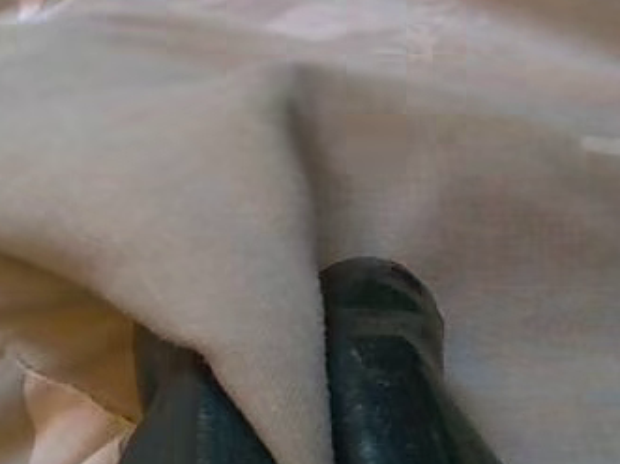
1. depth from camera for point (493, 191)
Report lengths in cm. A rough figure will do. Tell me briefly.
Point (493, 191) is at a depth of 11 cm.
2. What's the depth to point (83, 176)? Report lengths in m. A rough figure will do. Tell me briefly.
Seen from the camera, point (83, 176) lies at a depth of 0.09 m.
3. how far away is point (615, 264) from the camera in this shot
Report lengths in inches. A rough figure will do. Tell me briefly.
The camera is separated from point (615, 264) by 4 in.
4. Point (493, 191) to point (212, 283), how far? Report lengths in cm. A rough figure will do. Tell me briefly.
Point (493, 191) and point (212, 283) are 6 cm apart.
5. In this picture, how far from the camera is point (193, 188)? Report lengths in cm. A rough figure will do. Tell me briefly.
Point (193, 188) lies at roughly 8 cm from the camera.
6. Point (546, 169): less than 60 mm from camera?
No
